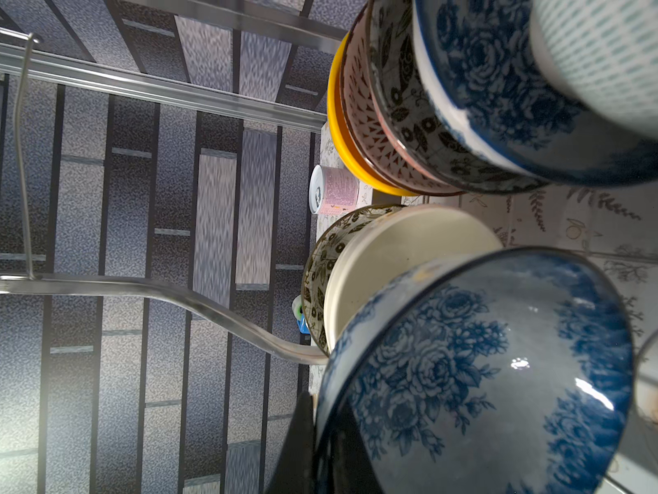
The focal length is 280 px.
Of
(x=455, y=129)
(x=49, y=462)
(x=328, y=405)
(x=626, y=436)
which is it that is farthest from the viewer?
(x=49, y=462)

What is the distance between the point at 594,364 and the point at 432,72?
11.6 centimetres

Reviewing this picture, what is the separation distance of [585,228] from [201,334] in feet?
2.21

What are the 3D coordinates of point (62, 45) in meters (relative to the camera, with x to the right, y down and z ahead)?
(-0.479, -0.336, 0.480)

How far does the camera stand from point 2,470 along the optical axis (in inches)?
19.84

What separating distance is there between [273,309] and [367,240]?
1.916ft

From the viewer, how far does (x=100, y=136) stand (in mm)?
558

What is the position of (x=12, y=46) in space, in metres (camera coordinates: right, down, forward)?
(-0.568, -0.334, 0.477)

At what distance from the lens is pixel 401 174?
6.34 inches

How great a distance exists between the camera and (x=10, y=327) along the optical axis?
50.6 centimetres

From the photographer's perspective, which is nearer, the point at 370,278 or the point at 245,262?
the point at 370,278

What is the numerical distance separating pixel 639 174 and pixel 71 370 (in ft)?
2.66

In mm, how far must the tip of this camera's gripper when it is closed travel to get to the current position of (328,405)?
26

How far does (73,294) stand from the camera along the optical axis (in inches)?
7.37

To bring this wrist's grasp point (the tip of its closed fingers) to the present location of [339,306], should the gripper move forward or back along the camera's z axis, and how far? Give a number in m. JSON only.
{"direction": "forward", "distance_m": 0.047}

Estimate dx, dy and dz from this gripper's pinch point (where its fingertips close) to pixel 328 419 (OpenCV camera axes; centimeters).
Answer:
(0.2, -1.1, -2.5)

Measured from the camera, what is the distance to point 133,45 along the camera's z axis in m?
0.48

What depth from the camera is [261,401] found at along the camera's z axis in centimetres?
67.5

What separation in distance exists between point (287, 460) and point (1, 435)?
809 mm

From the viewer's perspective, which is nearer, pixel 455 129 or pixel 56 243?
pixel 455 129

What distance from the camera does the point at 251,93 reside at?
1.997 ft

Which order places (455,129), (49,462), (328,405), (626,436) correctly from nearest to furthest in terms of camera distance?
(328,405) → (455,129) → (626,436) → (49,462)

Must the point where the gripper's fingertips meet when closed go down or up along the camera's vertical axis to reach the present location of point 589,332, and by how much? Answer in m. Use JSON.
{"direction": "up", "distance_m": 0.022}

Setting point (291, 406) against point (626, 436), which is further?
point (291, 406)

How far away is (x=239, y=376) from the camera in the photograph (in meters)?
0.66

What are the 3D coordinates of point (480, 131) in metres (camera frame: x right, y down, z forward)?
(0.048, -0.034, 0.090)

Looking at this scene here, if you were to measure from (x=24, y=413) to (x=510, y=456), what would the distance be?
2.656ft
